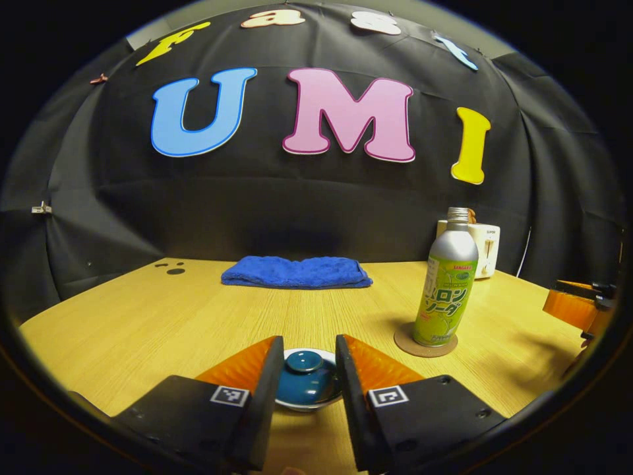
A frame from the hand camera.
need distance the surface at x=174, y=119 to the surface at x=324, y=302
68.2 centimeters
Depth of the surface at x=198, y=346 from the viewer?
20.9 centimeters
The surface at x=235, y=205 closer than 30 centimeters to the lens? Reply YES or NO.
NO
